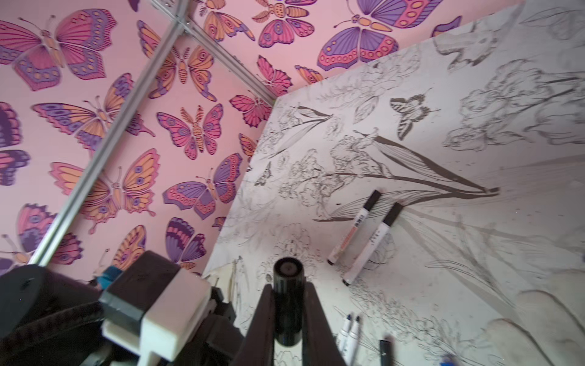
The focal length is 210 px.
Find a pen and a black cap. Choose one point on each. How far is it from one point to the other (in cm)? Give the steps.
Pen: at (372, 200), depth: about 33.0 cm
Black cap: at (397, 207), depth: about 29.8 cm
Offset across the image: about 2.3 cm
Depth offset = 33.0 - 29.8 = 3.2 cm
Total distance = sqrt(offset across the image^2 + depth offset^2) = sqrt(2.3^2 + 3.2^2) = 3.9 cm
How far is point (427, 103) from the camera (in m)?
0.34
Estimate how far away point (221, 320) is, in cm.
16.6
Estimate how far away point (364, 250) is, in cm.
30.5
